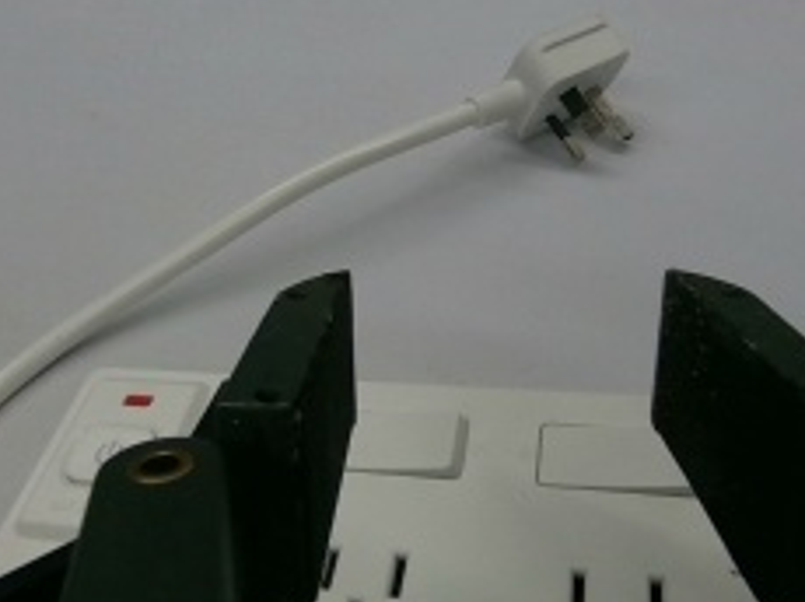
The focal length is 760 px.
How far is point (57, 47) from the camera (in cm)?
35.7
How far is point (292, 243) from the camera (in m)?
0.237
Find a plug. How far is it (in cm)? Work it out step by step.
Location: (568, 61)
Edge pixels: (566, 30), (571, 156)
Size in the image = sqrt((571 - 566)^2 + (156 - 30)^2) = 126 px
Real size: about 3.9 cm
Depth = focal length * real size / size in the image = 760 * 3.9 / 126 = 23.5 cm
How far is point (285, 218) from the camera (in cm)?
24.6
